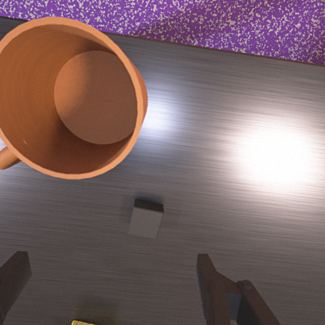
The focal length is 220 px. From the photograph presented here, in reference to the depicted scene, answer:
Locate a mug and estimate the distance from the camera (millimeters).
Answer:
[63, 98], 191 millimeters

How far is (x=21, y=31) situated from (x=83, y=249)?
0.215 meters

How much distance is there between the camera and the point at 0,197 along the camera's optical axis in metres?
0.223

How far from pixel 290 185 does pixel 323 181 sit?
0.034m

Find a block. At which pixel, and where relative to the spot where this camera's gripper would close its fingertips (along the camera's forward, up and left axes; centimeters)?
(146,219), offset (7.9, 0.8, -1.4)

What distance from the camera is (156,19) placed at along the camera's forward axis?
0.806 metres

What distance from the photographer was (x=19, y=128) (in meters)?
0.136

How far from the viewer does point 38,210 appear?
0.229 metres

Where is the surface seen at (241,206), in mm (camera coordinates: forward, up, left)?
(235, -47, -84)

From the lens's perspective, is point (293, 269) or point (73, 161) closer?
point (73, 161)

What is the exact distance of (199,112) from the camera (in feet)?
0.663

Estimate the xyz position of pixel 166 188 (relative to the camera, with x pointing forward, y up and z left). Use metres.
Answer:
(0.225, -0.027, -0.004)

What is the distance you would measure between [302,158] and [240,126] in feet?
0.238

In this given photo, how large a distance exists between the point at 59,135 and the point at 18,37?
0.081 m

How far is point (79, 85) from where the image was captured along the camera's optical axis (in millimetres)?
187

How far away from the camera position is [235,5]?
31.52 inches

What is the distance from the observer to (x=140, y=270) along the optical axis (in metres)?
0.257
